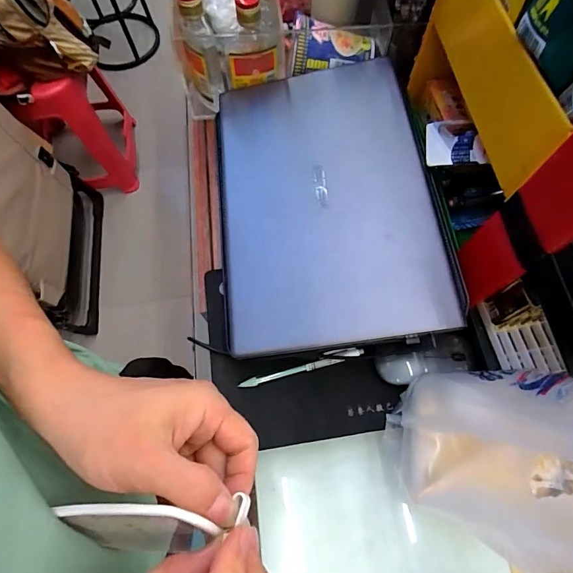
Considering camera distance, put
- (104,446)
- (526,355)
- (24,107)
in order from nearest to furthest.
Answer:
(104,446) < (526,355) < (24,107)

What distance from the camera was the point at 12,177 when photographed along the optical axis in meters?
1.14

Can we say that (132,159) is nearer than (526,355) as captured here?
No

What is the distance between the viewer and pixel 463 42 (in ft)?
1.56

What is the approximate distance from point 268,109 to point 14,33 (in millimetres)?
897

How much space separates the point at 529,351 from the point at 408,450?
17.3cm

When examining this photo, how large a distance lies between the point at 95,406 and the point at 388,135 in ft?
1.31

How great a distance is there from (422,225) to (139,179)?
1.46 meters

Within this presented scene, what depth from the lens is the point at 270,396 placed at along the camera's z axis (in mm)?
413

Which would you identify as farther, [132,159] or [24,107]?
[132,159]

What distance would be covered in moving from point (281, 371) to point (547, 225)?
27.5 cm

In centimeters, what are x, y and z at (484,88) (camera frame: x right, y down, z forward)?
(27.4, -27.4, 52.9)

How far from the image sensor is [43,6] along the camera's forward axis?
0.98 metres

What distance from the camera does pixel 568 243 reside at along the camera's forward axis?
0.897ft

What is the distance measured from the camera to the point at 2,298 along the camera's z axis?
0.25 metres

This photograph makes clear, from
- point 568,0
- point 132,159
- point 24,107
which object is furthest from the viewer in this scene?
point 132,159

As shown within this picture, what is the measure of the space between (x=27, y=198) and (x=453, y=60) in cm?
123.5

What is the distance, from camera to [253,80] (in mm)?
504

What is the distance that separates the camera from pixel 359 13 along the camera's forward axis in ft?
1.75

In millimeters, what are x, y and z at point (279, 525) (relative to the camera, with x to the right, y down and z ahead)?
(-7, 250, 401)

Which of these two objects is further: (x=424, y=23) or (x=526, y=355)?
(x=424, y=23)

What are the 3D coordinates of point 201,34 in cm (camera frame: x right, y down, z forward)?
(-10.0, -29.8, 45.9)

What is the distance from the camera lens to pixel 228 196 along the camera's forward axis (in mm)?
454
